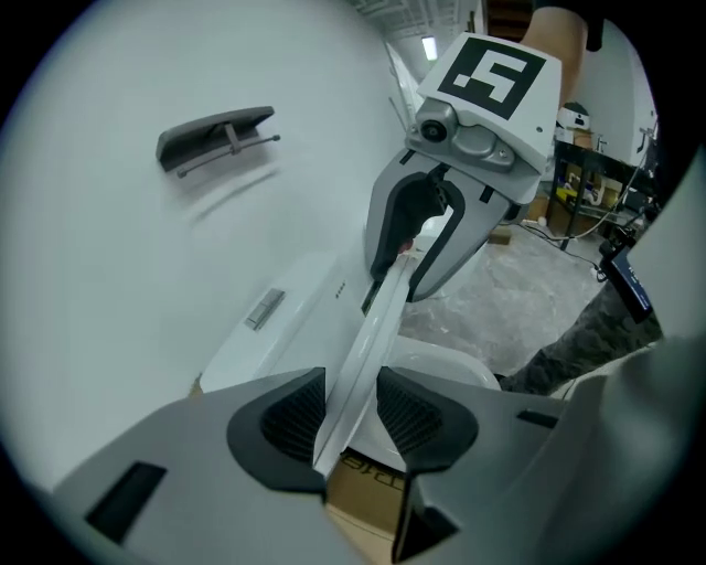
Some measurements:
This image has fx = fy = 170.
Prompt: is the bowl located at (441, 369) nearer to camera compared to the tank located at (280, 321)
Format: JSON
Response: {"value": false}

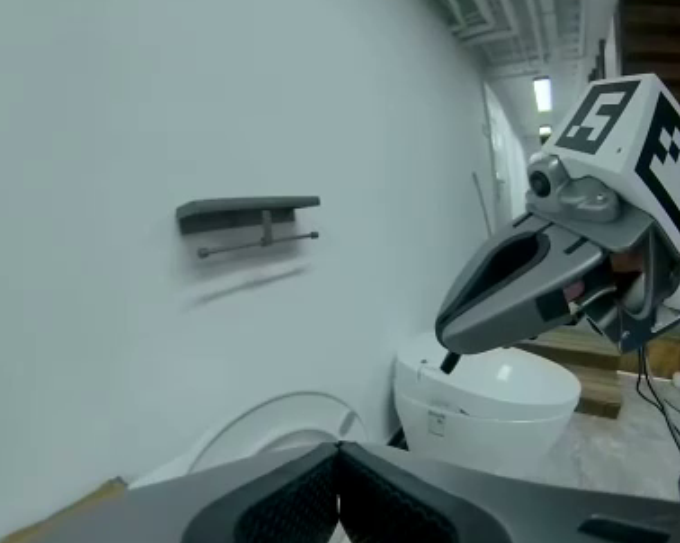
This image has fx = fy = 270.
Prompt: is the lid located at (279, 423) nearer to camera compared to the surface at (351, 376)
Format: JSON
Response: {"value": true}

